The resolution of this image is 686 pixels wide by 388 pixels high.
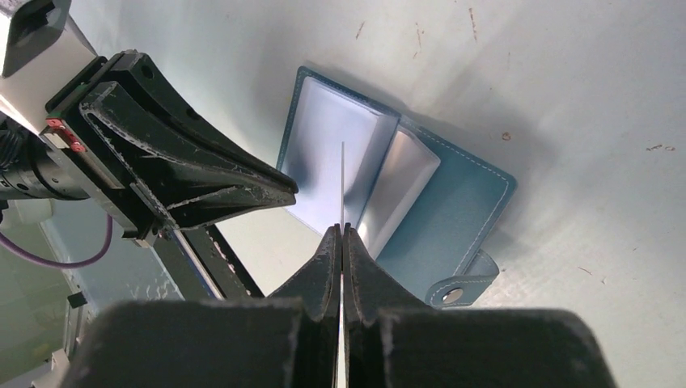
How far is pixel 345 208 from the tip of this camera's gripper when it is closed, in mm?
77

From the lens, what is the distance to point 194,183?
0.216 m

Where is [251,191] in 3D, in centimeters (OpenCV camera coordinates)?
(-6.1, -0.1, 22.4)

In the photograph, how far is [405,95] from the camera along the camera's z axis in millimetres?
199

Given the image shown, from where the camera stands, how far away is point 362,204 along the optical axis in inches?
8.65

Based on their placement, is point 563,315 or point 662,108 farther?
point 662,108

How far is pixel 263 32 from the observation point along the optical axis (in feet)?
0.833

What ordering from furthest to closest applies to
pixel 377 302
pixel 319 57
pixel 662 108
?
1. pixel 319 57
2. pixel 662 108
3. pixel 377 302

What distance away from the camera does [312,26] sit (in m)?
0.227

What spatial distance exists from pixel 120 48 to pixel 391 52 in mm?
350

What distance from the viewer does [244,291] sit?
1.123ft

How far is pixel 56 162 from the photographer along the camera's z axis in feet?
0.576

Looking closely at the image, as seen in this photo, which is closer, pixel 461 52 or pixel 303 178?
pixel 461 52

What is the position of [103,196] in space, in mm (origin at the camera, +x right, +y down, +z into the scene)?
(-136, 2, 194)

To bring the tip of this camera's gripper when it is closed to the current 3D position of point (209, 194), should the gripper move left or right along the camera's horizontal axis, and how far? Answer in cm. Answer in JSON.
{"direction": "left", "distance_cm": 8.3}

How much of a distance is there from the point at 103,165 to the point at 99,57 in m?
0.065

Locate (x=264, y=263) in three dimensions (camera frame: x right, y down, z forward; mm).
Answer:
(-74, 63, 316)

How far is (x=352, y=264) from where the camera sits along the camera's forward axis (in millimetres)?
101

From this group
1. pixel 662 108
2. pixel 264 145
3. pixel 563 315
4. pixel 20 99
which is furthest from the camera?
pixel 264 145

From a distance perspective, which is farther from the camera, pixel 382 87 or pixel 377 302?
pixel 382 87

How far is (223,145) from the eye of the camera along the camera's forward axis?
0.703 ft

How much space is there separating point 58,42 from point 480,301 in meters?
0.261

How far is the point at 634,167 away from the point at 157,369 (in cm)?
18.1

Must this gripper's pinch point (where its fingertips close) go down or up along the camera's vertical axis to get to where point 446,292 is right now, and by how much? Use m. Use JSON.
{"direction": "down", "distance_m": 0.025}

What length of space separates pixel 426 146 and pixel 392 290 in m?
0.117

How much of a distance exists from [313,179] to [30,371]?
2.249 metres

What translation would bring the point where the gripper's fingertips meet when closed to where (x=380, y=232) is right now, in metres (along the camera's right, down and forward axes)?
(0.022, 0.006, 0.059)
